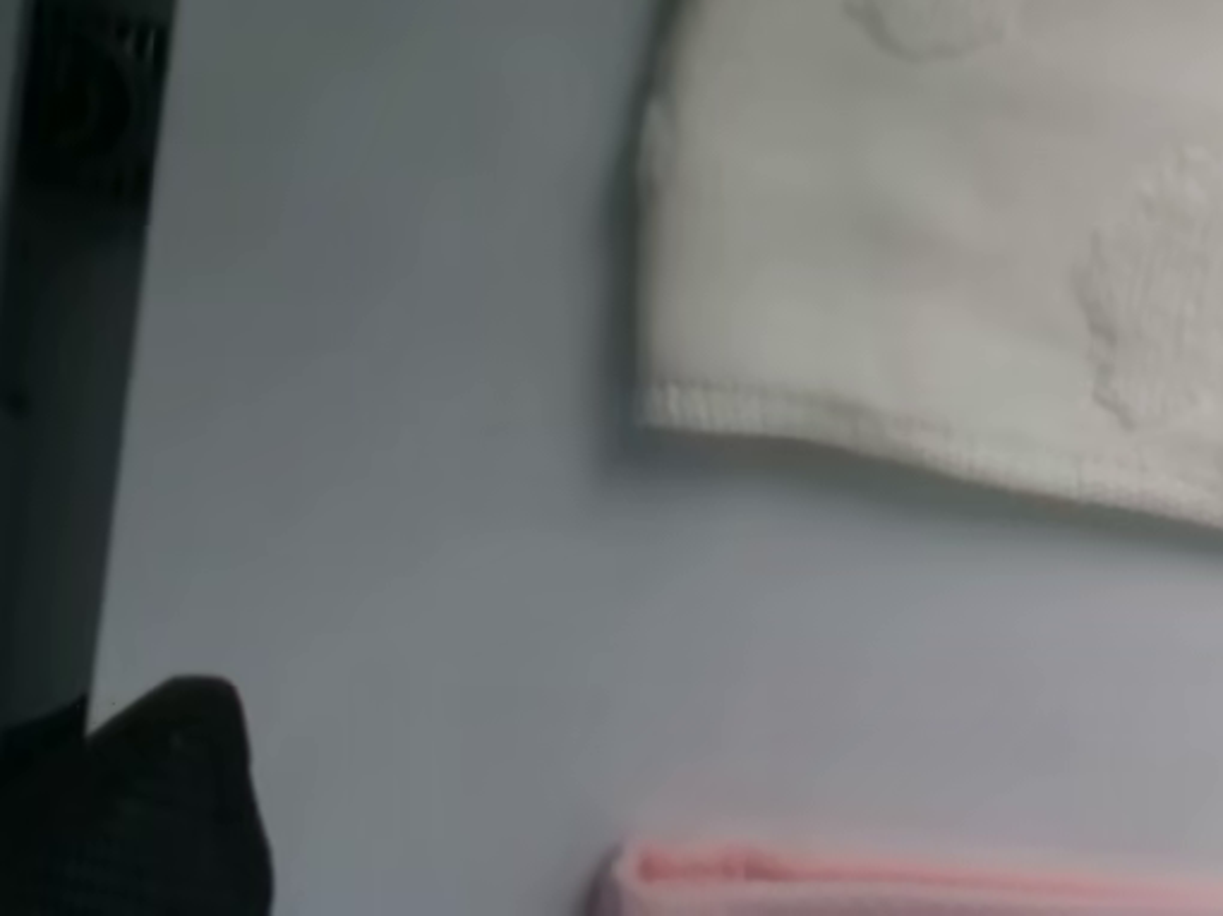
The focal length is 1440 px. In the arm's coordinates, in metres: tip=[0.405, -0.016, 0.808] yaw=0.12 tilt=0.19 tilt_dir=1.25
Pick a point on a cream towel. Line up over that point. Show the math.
Cream towel: at (1089, 147)
Spot straight below the gripper: (757, 464)
Gap right in the picture ≈ 0.047 m
Gap up in the picture ≈ 0.040 m
Picture right, in the arm's axes = (cos(yaw), sin(yaw)) = (cos(0.12), sin(0.12)) = (0.993, 0.120)
Picture up, in the arm's axes = (-sin(yaw), cos(yaw)) = (-0.120, 0.993)
Move = gap right × picture right + gap up × picture up = 0.047 × (0.993, 0.120) + 0.040 × (-0.120, 0.993) = (0.042, 0.045) m
New position = tip + move = (0.405, -0.016) + (0.042, 0.045) = (0.447, 0.029) m
Distance to move = √(0.042² + 0.045²) = 0.062 m
Lined up already (within 0.02 m)? 0.062 ≥ 0.02, so no
